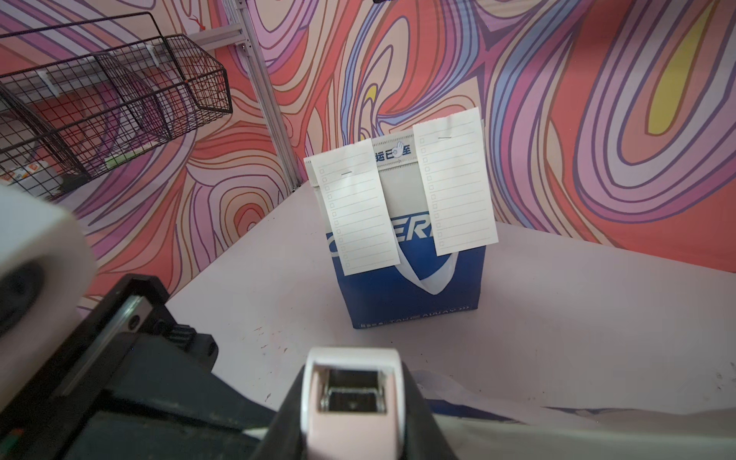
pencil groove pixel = not in the image
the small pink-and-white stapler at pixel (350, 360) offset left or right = left by 2 millimeters
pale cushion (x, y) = not in this picture
